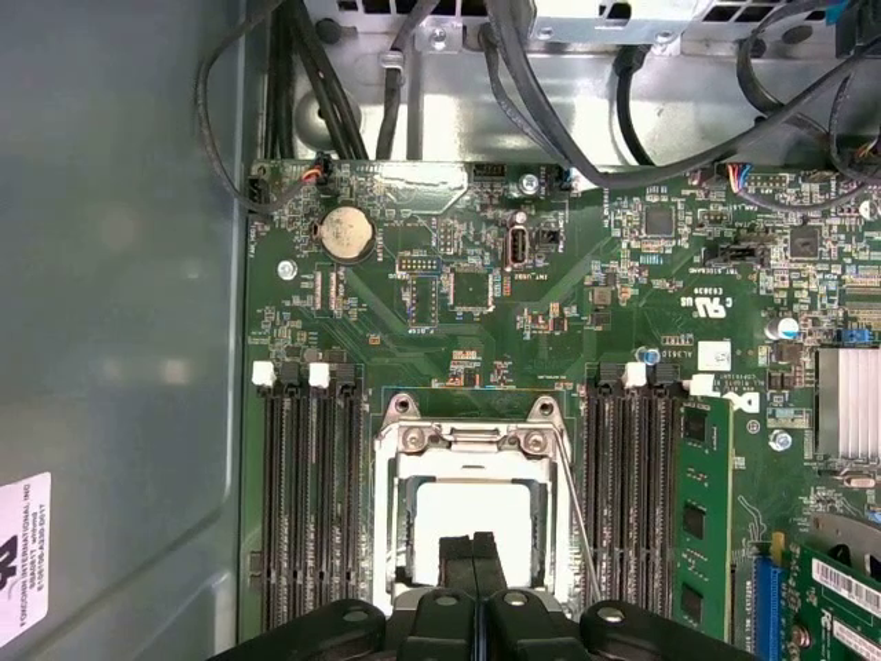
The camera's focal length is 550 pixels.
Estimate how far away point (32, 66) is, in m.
0.10
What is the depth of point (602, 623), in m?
0.10
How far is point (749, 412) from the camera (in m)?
0.21
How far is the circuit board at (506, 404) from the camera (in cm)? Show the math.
Actual span ~ 22.4 cm
Endpoints: (245, 398), (816, 412)
Span in the image = sqrt((816 - 245)**2 + (412 - 398)**2) = 571 px
Distance from the camera = focal length * actual span / span in the image = 550 * 22.4 / 571 = 21.6 cm
